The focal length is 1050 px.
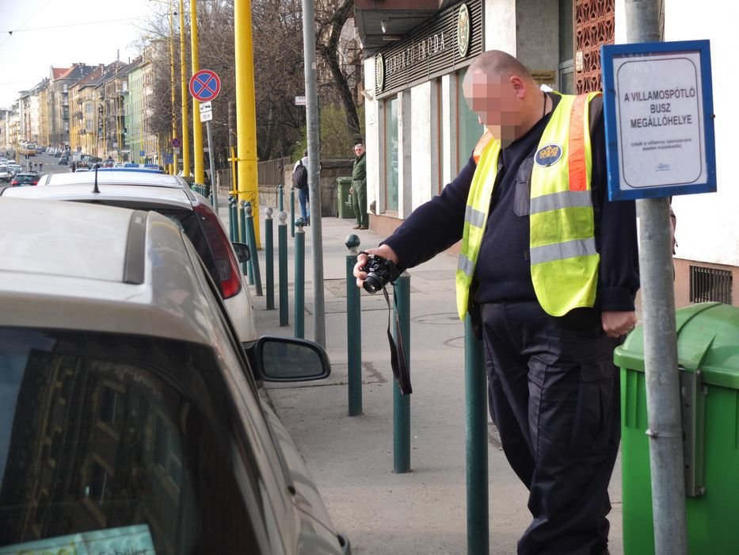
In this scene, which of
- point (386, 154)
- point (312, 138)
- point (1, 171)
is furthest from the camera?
point (1, 171)

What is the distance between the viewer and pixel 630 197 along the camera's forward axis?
2727 millimetres

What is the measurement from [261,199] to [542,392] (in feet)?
119

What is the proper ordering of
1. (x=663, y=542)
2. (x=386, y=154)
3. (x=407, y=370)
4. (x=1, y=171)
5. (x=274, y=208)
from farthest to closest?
(x=1, y=171) > (x=274, y=208) > (x=386, y=154) > (x=407, y=370) > (x=663, y=542)

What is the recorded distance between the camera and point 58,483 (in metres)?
1.49

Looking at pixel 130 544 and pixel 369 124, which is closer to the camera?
pixel 130 544

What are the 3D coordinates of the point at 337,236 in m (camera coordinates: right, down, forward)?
(-0.65, -0.82, 20.94)

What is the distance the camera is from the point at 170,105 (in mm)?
51969

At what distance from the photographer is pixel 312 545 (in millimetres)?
1834

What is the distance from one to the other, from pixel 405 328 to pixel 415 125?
12.2 metres

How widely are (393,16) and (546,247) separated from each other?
42.6 feet

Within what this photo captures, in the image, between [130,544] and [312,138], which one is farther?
[312,138]

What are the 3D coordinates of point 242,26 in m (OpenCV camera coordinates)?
(-1.90, -3.75, 15.65)

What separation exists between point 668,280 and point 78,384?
1821 millimetres

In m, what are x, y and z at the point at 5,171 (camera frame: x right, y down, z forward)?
(-25.92, -7.54, 74.56)

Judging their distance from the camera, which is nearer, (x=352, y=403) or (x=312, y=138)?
(x=352, y=403)

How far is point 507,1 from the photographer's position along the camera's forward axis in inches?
470

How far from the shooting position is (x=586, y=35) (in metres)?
10.8

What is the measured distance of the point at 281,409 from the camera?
22.4 feet

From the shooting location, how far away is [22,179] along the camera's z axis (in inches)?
2126

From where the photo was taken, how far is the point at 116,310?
1.48m

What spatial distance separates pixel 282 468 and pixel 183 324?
0.58m

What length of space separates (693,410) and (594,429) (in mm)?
469
